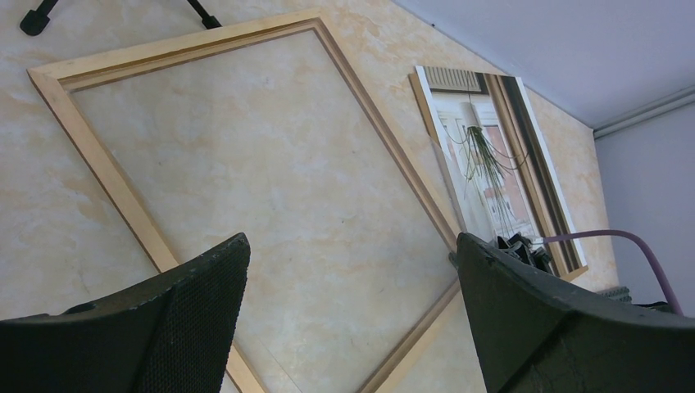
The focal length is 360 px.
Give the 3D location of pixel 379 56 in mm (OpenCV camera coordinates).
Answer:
(39, -212, 537)

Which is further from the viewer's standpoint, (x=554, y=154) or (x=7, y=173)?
(x=554, y=154)

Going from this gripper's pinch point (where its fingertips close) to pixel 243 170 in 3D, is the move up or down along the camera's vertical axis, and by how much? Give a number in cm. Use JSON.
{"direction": "up", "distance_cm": 4.7}

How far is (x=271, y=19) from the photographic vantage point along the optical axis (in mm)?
445

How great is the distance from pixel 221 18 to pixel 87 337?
0.443 m

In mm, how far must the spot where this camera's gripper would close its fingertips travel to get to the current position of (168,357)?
82

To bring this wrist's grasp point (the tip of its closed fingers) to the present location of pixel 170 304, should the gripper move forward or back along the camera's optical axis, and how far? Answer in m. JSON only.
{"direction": "back", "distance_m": 0.067}

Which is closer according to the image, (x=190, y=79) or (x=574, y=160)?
(x=190, y=79)

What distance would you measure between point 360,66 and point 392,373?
1.325ft

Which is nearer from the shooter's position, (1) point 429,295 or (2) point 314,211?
(2) point 314,211

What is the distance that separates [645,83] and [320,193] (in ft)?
2.509

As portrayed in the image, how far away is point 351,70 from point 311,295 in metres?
0.304

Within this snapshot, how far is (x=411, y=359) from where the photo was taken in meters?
0.421

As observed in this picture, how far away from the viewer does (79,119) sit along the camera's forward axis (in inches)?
12.17

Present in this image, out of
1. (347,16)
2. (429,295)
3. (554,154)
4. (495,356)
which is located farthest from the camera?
(554,154)

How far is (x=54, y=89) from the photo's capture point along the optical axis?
30.5 cm

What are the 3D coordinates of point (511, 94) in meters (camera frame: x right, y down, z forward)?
(0.314, -0.202, 0.698)

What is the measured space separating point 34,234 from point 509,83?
75.4cm

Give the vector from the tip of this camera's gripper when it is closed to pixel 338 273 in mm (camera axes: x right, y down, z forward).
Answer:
(-17, 69, 255)

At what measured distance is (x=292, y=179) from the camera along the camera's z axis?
406 mm

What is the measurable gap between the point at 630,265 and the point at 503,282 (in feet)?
2.835

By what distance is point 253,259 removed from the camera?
35.9cm

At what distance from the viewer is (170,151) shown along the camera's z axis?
34.6 cm

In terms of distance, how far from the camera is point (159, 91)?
35.5 cm

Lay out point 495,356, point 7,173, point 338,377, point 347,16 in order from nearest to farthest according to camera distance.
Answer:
point 495,356 < point 7,173 < point 338,377 < point 347,16

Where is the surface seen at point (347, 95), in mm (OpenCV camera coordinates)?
(-7, -138, 481)

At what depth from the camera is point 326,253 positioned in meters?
0.403
